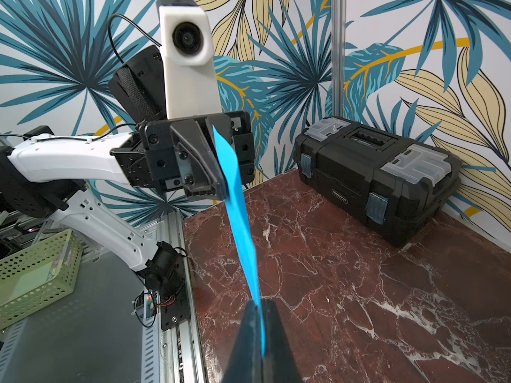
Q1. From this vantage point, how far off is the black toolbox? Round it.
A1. ~19 inches

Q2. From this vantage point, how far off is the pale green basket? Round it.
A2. ~28 inches

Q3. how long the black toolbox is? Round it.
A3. ~16 inches

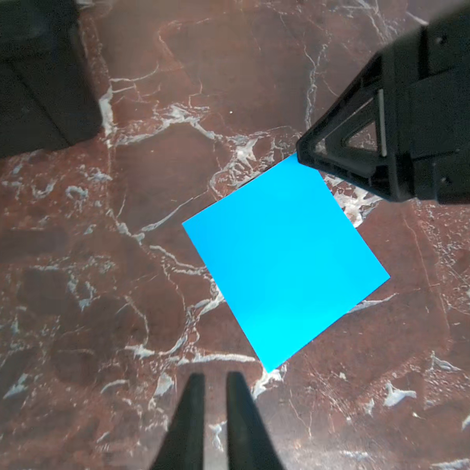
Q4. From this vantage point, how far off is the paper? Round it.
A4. ~8 inches

